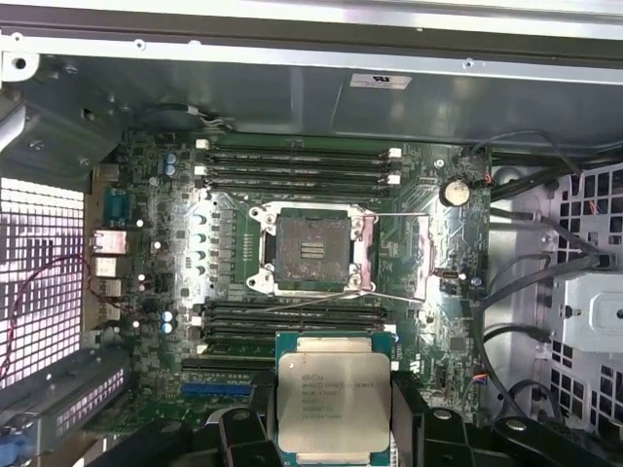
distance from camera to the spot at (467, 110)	23.4 cm
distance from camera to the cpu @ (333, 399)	14.3 cm
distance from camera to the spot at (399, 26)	16.2 cm
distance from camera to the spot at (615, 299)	23.5 cm
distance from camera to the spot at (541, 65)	16.5 cm
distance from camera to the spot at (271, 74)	19.6 cm
